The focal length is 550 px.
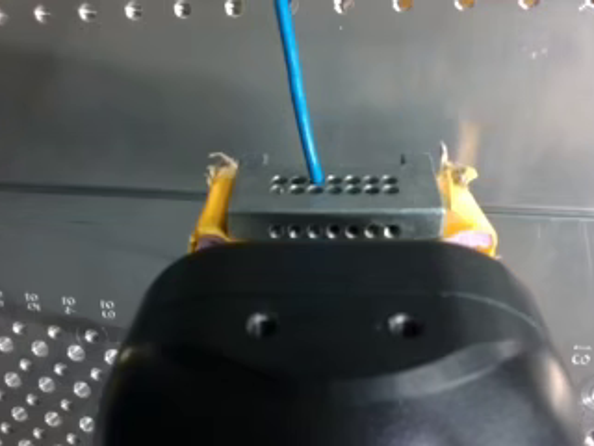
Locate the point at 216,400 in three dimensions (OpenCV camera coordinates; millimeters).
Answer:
(-10, 22, 69)

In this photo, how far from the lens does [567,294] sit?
200mm

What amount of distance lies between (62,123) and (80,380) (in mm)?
123

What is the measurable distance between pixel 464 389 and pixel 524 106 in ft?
0.469

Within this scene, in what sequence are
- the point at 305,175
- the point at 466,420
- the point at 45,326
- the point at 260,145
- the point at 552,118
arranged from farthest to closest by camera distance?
the point at 45,326 > the point at 260,145 > the point at 552,118 > the point at 305,175 > the point at 466,420

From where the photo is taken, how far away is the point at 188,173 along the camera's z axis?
8.89 inches

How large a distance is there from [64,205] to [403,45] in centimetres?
15.8

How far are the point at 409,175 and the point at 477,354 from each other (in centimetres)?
6.4

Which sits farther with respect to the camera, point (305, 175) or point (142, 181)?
point (142, 181)

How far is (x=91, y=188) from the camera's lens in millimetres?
240

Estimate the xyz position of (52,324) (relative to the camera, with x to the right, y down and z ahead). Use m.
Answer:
(-0.115, 0.048, 0.267)

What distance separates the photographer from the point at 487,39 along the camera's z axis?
0.600 ft

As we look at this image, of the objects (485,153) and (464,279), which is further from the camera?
(485,153)

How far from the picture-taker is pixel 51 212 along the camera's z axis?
249 millimetres

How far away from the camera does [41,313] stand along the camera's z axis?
0.877ft

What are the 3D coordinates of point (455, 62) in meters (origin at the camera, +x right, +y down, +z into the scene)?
(0.054, -0.054, 0.187)

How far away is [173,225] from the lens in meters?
0.235

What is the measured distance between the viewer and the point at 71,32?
0.727ft

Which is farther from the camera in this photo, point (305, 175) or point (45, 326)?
point (45, 326)

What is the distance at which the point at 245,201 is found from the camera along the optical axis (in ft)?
0.398

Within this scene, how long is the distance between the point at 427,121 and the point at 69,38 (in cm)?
14.2

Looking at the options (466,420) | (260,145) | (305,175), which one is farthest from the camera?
(260,145)

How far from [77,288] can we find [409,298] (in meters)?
0.213
